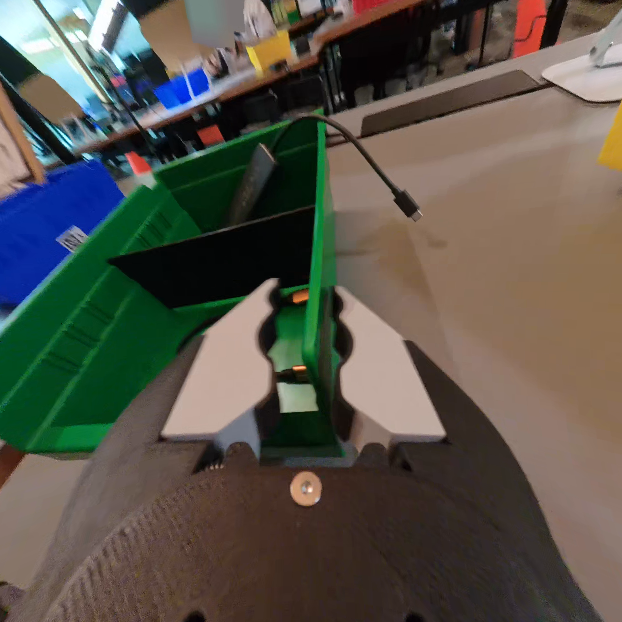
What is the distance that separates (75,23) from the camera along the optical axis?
192.69 inches

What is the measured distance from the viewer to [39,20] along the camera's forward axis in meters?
4.349

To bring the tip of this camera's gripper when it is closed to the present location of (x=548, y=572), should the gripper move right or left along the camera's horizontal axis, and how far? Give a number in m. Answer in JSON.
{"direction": "right", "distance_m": 0.039}

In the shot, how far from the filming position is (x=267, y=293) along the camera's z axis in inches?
4.74

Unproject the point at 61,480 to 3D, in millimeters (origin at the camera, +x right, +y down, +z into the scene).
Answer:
(-195, 133, 204)

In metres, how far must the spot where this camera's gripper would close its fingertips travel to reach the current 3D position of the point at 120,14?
2.124

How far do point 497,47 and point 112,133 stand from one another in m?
3.676

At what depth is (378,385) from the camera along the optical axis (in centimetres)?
7.6

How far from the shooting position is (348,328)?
0.101 metres

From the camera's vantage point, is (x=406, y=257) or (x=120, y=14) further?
(x=120, y=14)

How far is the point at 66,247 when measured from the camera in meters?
0.447

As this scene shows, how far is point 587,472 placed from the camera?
121 mm

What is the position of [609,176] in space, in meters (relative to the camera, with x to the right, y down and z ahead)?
(0.262, -0.119, 0.229)

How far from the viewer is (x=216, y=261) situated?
226 millimetres

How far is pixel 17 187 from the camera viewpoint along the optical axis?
589mm

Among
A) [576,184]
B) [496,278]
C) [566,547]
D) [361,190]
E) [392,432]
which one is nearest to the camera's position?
[392,432]

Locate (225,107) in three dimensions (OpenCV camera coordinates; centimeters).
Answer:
(-52.5, -125.3, 160.4)

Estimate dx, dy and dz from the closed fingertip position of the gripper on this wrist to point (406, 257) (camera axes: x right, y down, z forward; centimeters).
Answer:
(8.9, -3.6, 9.0)

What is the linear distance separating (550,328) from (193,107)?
1951mm

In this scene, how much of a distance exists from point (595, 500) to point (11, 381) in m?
0.319

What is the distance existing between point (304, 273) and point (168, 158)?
255.4 cm

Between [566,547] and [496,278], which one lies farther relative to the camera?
[496,278]

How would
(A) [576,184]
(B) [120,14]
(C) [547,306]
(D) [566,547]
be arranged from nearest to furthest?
1. (D) [566,547]
2. (C) [547,306]
3. (A) [576,184]
4. (B) [120,14]

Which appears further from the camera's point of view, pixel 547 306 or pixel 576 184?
pixel 576 184

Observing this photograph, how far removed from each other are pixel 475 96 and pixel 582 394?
49.1cm

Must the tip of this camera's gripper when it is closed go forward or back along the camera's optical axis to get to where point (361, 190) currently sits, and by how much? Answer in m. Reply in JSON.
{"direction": "forward", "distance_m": 0.189}
